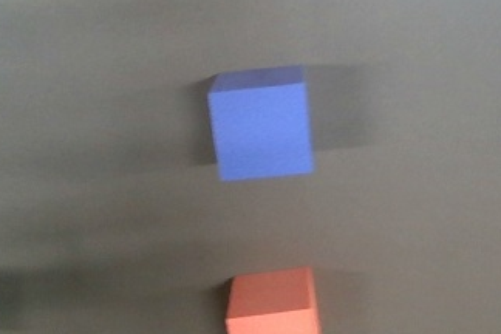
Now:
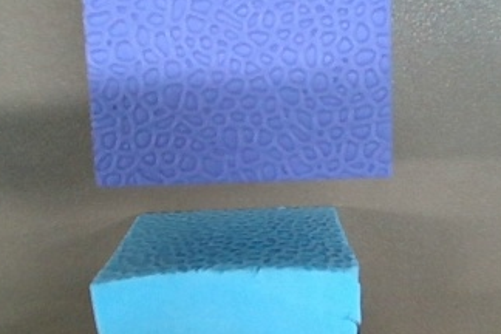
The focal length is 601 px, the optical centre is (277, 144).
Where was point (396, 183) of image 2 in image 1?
[332, 152]
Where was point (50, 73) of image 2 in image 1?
[192, 119]
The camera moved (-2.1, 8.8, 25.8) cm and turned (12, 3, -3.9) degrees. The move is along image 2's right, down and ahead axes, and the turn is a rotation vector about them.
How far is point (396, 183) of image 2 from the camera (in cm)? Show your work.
In image 1: (332, 152)
Lens distortion: small
With the camera's turn undone = (332, 152) rotated by (-12, -3, 3.9) degrees = (296, 283)
Disparity in x = 296 - 396 = -100 px
Pixels from centre = 296 - 277 = 19 px
Depth = (focal length * move right - pixels from centre * move ahead) / disparity = (601 * (-2.1) - 19 * 25.8) / (-100) = (-1262.1 - 490.2) / (-100) = -1752.3 / (-100) = 17.5 cm
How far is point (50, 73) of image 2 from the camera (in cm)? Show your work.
In image 1: (192, 119)
Lens distortion: small
With the camera's turn undone = (192, 119) rotated by (-12, -3, 3.9) degrees = (156, 239)
Disparity in y = 239 - 73 = 166 px
Pixels from centre = 239 - 144 = 95 px
Depth = (focal length * move down - pixels from centre * move ahead) / disparity = (601 * 8.8 - 95 * 25.8) / 166 = (5288.8 - 2451) / 166 = 2837.8 / 166 = 17.1 cm
